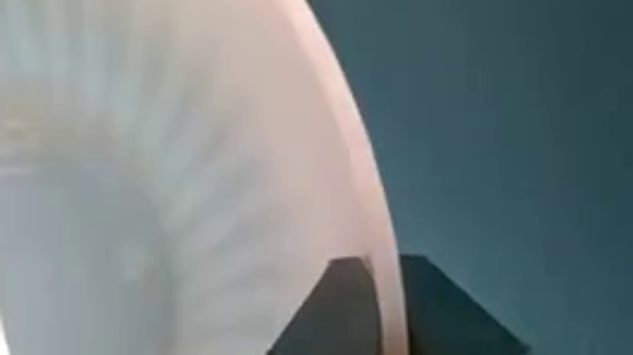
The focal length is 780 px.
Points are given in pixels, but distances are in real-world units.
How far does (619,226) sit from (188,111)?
0.445 feet

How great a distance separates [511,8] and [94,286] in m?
0.157

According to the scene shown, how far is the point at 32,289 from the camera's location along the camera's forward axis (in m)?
0.168

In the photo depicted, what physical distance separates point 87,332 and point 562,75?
157 millimetres

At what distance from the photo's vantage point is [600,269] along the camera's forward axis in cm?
21.8

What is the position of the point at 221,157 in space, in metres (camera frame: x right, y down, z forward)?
(-0.018, -0.004, 0.143)

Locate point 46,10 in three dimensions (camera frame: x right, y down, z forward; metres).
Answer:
(-0.052, -0.032, 0.147)

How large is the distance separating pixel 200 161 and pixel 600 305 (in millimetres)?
124

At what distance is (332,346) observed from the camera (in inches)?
3.03

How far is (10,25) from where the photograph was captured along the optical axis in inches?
6.00

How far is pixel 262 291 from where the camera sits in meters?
0.144

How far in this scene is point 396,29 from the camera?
0.814 ft

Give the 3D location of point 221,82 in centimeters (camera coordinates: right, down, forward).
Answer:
(-1.6, -1.6, 13.1)

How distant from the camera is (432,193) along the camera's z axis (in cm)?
22.9

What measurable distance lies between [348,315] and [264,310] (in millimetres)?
61

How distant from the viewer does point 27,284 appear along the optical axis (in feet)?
0.551

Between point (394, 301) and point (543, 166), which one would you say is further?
point (543, 166)

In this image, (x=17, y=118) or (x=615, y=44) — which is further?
(x=615, y=44)

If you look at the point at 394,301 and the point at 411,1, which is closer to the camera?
the point at 394,301

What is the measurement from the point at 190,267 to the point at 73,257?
0.090 ft

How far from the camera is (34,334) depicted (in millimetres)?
167

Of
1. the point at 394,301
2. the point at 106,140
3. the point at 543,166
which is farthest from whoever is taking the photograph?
the point at 543,166

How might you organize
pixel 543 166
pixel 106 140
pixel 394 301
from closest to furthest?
1. pixel 394 301
2. pixel 106 140
3. pixel 543 166
